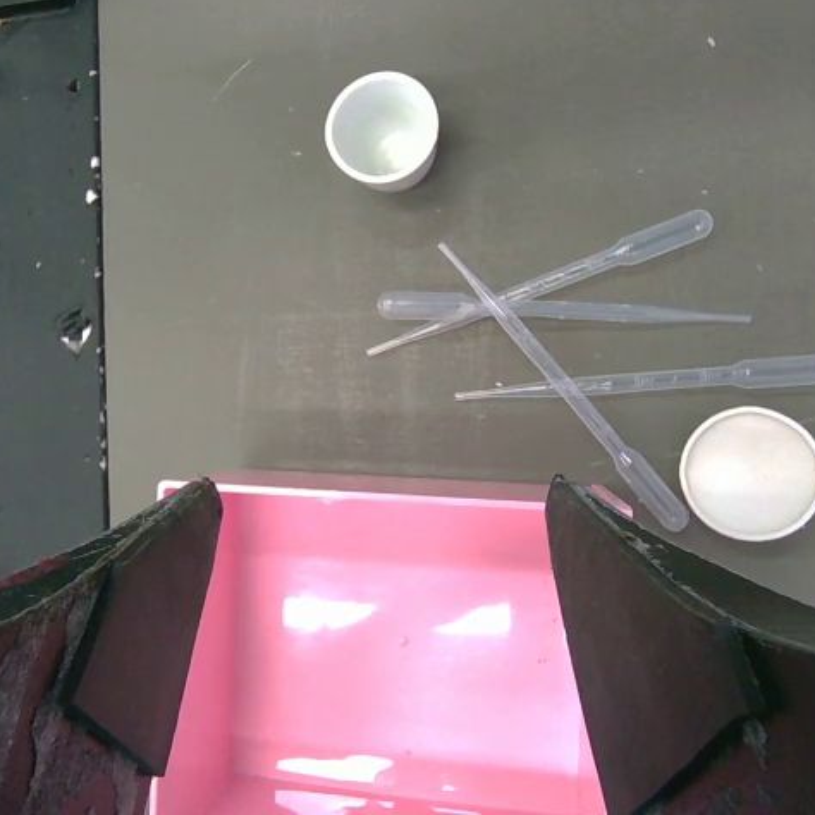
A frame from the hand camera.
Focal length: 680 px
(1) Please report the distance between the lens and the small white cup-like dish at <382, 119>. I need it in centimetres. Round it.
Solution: I'd say 29 centimetres.
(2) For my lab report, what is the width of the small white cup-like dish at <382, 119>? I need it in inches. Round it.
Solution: Something like 2 inches.
